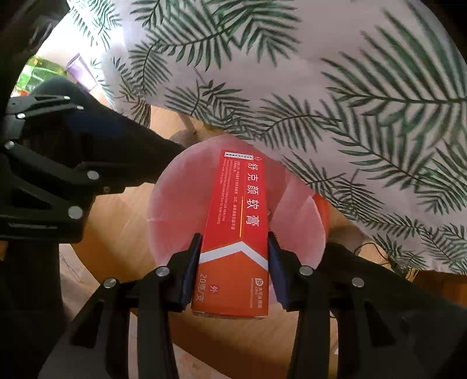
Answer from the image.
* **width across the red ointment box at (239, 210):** 3.9 cm.
